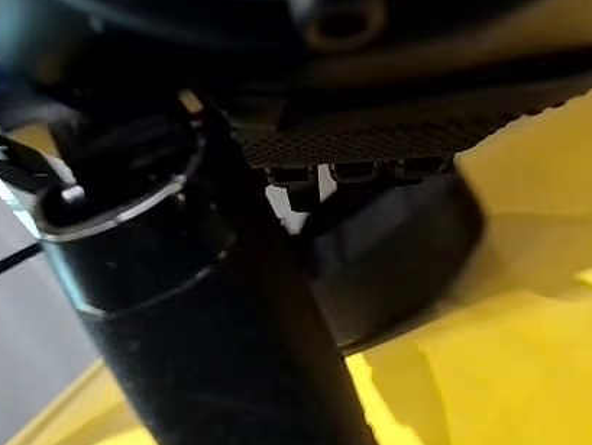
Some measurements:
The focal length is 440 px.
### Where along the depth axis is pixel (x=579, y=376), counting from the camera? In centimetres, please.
It's about 11.5cm away.

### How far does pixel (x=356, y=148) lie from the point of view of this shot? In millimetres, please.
The camera is 74mm from pixel (x=356, y=148).

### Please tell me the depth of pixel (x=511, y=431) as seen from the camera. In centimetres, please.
About 10.9cm.

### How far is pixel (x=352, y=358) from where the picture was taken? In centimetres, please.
Close to 17.7cm.

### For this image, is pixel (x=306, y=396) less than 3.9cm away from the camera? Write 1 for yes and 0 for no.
0

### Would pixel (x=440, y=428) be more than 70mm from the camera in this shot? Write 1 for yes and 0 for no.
1

